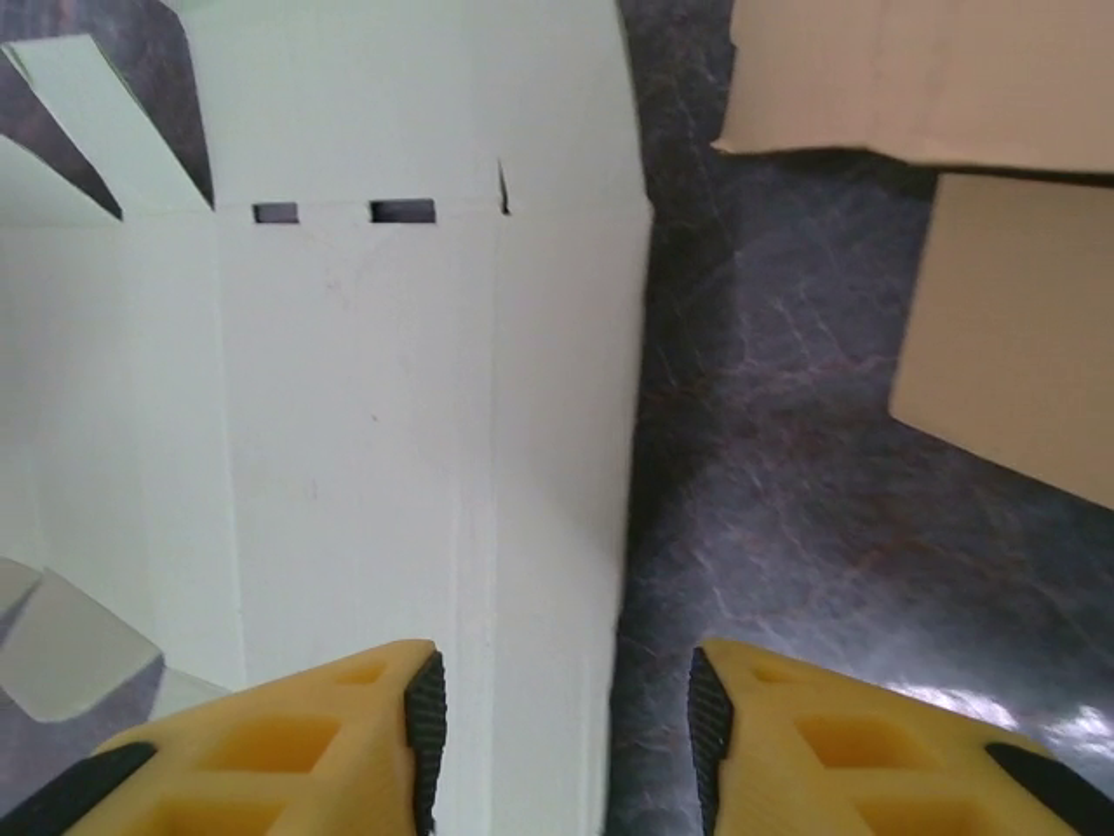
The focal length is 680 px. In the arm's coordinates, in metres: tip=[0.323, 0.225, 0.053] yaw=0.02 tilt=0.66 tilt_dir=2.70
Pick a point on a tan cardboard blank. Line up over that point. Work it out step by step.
Tan cardboard blank: pixel (1006, 356)
Spot straight below the gripper: (681, 577)
Error right in the picture ≈ 0.047 m
Error up in the picture ≈ 0.043 m
Picture right, in the arm's axes = (cos(yaw), sin(yaw)) = (cos(0.02), sin(0.02)) = (1.000, 0.020)
Picture up, in the arm's axes = (-sin(yaw), cos(yaw)) = (-0.020, 1.000)
Move = error right × picture right + error up × picture up = 0.047 × (1.000, 0.020) + 0.043 × (-0.020, 1.000) = (0.046, 0.044) m
New position = tip + move = (0.323, 0.225) + (0.046, 0.044) = (0.369, 0.269) m
Distance to move = √(0.046² + 0.044²) = 0.064 m
Lined up already (within 0.02 m)? 0.064 ≥ 0.02, so no
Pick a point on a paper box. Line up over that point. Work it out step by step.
Paper box: pixel (319, 417)
Spot straight below the gripper: (681, 577)
Error right in the picture ≈ -0.098 m
Error up in the picture ≈ 0.020 m
Picture right, in the arm's axes = (cos(yaw), sin(yaw)) = (cos(0.02), sin(0.02)) = (1.000, 0.020)
Picture up, in the arm's axes = (-sin(yaw), cos(yaw)) = (-0.020, 1.000)
Move = error right × picture right + error up × picture up = -0.098 × (1.000, 0.020) + 0.020 × (-0.020, 1.000) = (-0.098, 0.018) m
New position = tip + move = (0.323, 0.225) + (-0.098, 0.018) = (0.225, 0.243) m
Distance to move = √((-0.098)² + 0.018²) = 0.100 m
Lined up already (within 0.02 m)? 0.100 ≥ 0.02, so no
